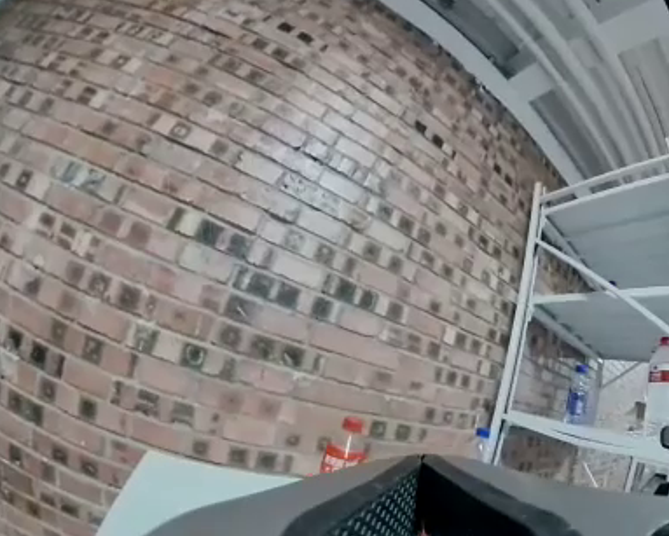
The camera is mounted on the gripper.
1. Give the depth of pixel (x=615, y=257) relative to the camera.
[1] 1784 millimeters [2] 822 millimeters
[2]
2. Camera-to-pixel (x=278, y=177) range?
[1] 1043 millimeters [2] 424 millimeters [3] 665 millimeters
[3]
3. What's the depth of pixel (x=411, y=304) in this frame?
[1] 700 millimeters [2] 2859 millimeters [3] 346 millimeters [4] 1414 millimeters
[1]
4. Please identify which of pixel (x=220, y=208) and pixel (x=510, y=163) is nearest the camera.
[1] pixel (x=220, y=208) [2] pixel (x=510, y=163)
[1]
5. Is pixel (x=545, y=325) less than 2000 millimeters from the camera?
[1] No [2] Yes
[2]
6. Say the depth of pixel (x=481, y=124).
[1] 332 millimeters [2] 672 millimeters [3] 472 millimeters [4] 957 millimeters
[4]
